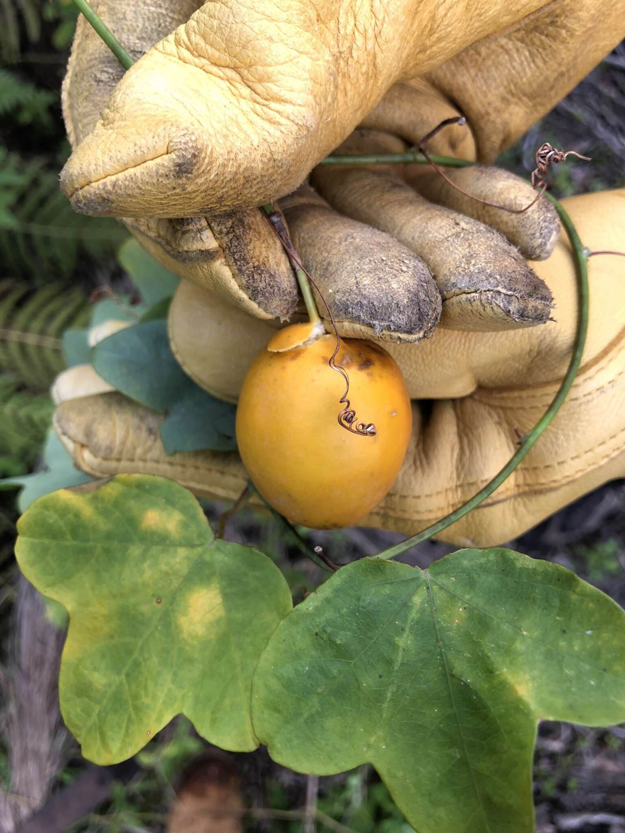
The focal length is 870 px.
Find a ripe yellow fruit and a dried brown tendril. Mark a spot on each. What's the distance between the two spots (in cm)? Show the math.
Ripe yellow fruit: pixel (313, 430), depth ≈ 20.0 cm
Dried brown tendril: pixel (297, 263), depth ≈ 20.1 cm
Gap in the image plane ≈ 3.9 cm
Depth gap = 20.1 - 20.0 = 0.1 cm
Total distance = √(gap in the image plane² + depth gap²) = √(3.9² + 0.1²) = 3.9 cm
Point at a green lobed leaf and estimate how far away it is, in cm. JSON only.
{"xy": [151, 612], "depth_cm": 22.2}
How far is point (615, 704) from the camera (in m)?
0.195
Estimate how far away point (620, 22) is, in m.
0.237
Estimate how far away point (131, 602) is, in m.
0.223
